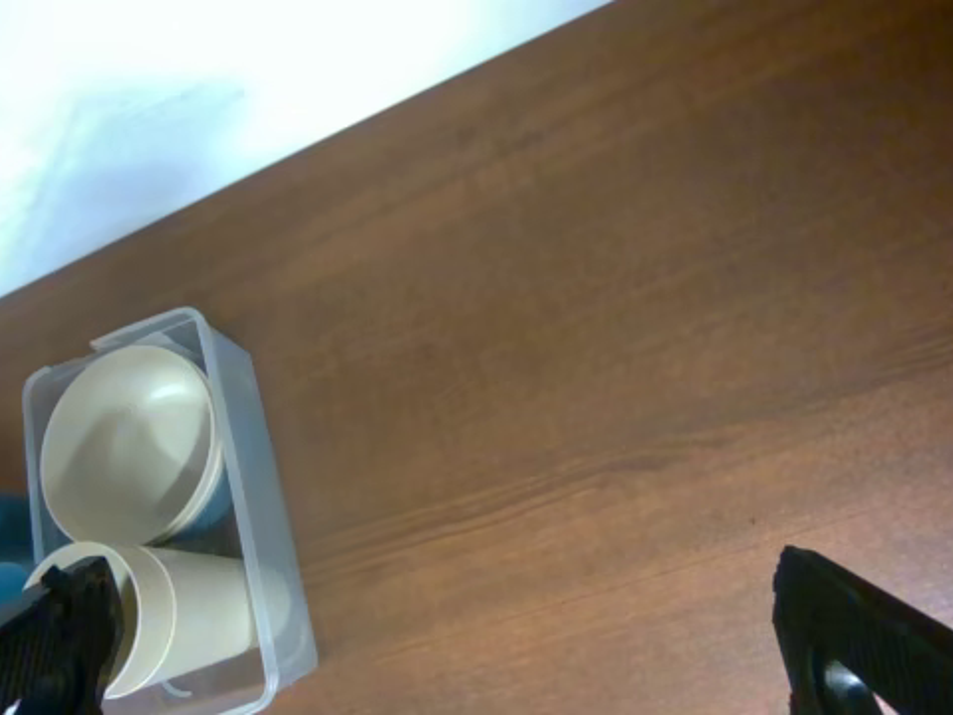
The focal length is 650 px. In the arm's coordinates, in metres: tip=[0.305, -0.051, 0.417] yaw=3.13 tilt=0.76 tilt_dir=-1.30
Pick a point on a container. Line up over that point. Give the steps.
Container: at (257, 527)
Where the gripper would land: (579, 560)
Offset right in the image ~ -0.235 m
Offset up in the image ~ 0.023 m
Image right, in the arm's axes = (cos(yaw), sin(yaw)) = (cos(3.13), sin(3.13)) = (-1.000, 0.012)
Image up, in the arm's axes = (-sin(yaw), cos(yaw)) = (-0.012, -1.000)
Move = offset right * image right + offset up * image up = -0.235 * (-1.000, 0.012) + 0.023 * (-0.012, -1.000) = (0.235, -0.026) m
Target = tip + move = (0.305, -0.051) + (0.235, -0.026) = (0.540, -0.077) m
Length of the move = sqrt(0.235**2 + (-0.026)**2) = 0.236 m
Lined up before moving (within 0.02 m)? 0.236 >= 0.02, so no
